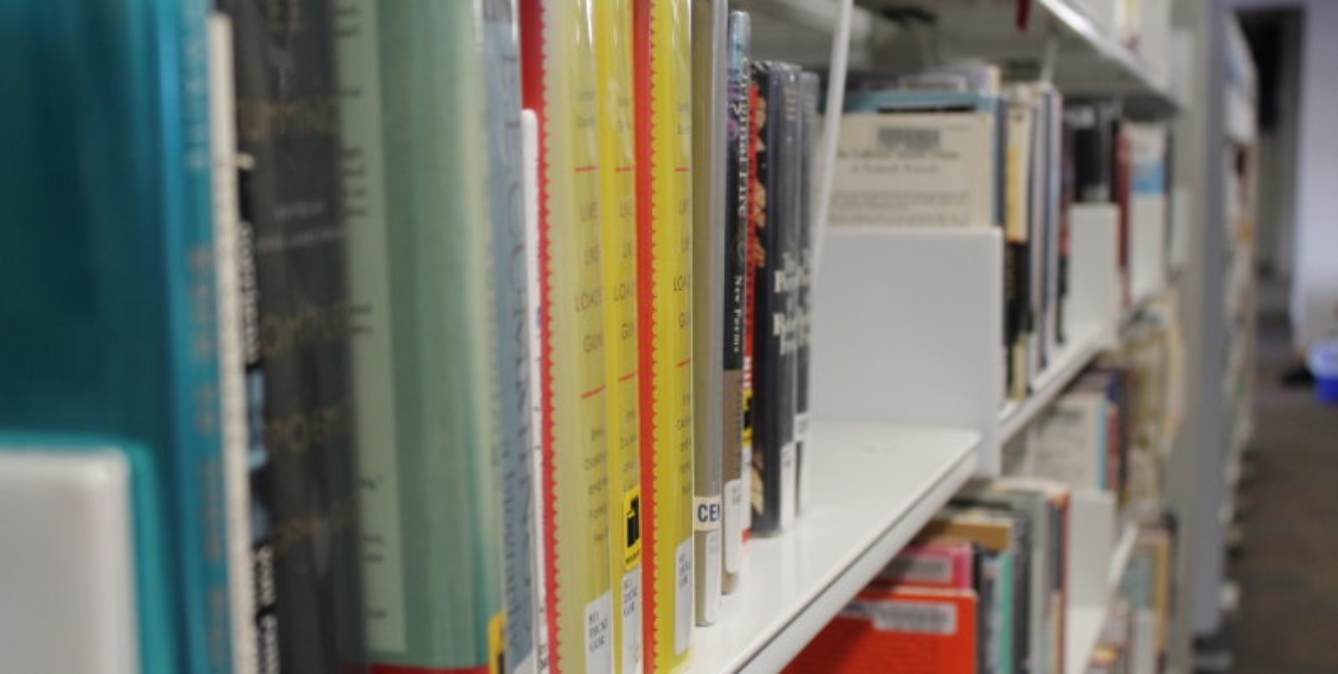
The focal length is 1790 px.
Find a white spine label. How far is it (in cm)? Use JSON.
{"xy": [683, 597], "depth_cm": 57.6}
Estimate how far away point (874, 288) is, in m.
0.862
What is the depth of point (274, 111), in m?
0.451
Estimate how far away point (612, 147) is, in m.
0.531
